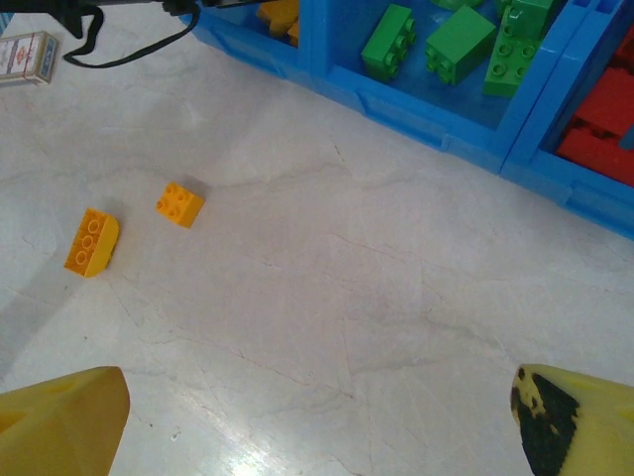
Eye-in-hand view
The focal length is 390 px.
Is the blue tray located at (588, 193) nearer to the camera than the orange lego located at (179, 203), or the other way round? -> The blue tray
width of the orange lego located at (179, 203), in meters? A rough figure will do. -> 0.04 meters
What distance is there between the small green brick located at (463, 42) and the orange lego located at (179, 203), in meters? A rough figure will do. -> 0.27 meters
